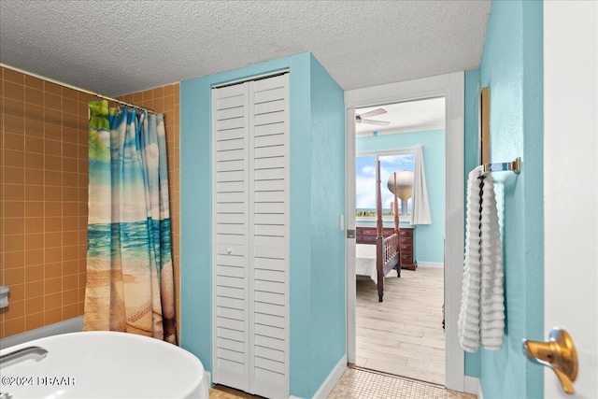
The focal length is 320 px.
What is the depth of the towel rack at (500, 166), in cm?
93.4
